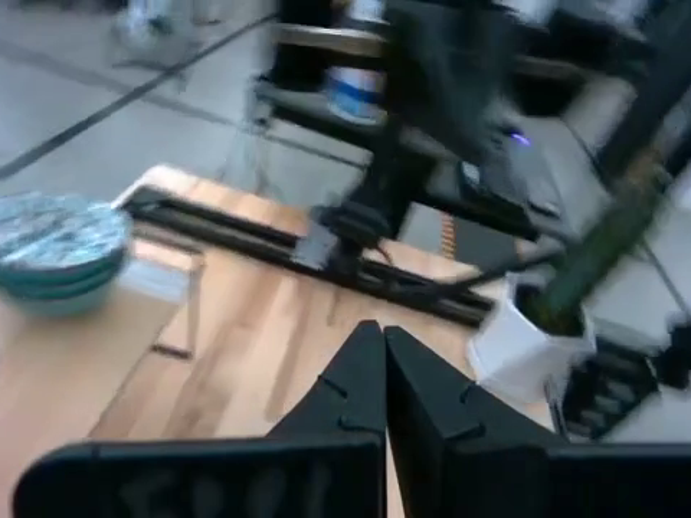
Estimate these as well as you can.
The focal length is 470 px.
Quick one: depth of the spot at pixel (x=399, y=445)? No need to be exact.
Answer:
8 cm
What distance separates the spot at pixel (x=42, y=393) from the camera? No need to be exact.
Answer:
37 cm
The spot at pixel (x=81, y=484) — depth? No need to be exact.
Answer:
4 cm
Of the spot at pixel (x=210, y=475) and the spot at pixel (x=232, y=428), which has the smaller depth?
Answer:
the spot at pixel (x=210, y=475)
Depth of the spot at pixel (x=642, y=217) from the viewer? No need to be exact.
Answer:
60 cm
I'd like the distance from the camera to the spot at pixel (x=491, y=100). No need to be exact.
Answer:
24 cm
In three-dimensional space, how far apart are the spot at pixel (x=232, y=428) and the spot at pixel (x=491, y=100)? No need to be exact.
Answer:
52 cm
